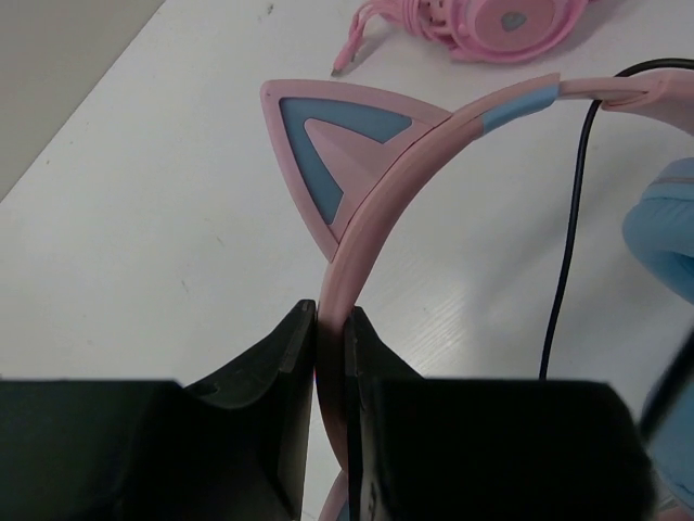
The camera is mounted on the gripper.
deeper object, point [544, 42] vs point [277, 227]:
Point [277, 227].
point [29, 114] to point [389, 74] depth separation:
136 mm.
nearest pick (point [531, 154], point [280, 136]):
Point [280, 136].
